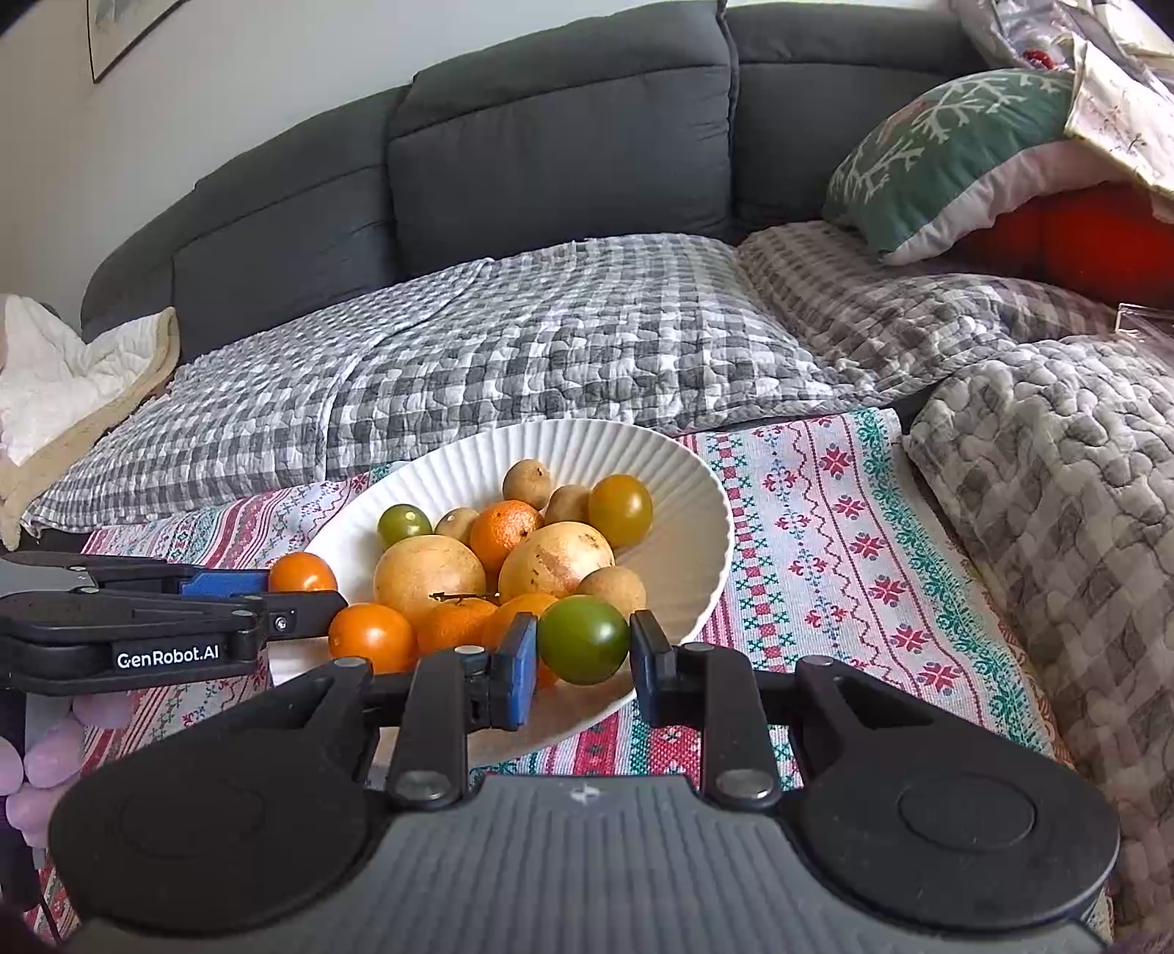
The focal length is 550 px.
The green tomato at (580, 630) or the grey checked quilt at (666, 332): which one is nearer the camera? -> The green tomato.
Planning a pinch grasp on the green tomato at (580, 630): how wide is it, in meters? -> 0.024 meters.
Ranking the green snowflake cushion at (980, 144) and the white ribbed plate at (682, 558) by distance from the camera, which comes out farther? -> The green snowflake cushion.
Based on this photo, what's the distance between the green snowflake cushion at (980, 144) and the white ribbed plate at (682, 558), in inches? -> 15.1 inches.
